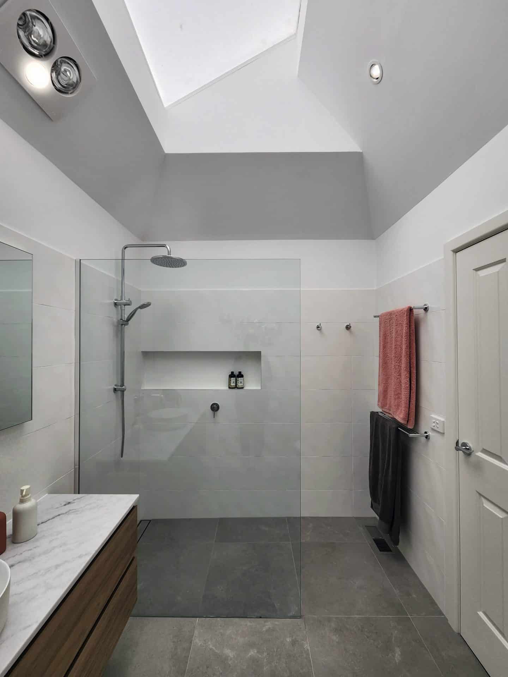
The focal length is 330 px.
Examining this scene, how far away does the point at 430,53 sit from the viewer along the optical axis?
1.32 m

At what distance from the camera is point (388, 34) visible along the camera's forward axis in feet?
4.61

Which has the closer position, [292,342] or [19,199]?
[19,199]

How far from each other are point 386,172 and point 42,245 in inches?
76.6

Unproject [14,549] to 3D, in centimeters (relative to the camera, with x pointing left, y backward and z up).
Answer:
(80, -109, -70)

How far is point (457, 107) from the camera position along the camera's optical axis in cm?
136

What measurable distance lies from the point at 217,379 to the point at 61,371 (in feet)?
2.54

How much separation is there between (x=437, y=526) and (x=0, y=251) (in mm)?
2385

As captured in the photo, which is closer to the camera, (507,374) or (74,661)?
(74,661)

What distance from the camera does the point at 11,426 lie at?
1.27 m

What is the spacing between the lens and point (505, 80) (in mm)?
1155

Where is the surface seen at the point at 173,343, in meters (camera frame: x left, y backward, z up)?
(0.44, -1.78, -0.03)

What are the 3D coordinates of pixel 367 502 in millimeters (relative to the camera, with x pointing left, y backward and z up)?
(-912, -2627, -1316)

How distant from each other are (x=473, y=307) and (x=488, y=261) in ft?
0.71

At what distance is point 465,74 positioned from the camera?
1256 millimetres

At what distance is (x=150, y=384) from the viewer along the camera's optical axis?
70.2 inches

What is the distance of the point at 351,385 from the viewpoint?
263 centimetres

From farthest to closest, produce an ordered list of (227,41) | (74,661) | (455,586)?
1. (227,41)
2. (455,586)
3. (74,661)

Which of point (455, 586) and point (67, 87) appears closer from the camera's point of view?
point (67, 87)

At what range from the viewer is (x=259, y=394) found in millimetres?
1766

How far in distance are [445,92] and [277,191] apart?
1178 mm

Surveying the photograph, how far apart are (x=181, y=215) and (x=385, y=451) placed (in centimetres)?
225

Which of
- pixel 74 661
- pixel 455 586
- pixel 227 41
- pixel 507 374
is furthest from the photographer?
pixel 227 41
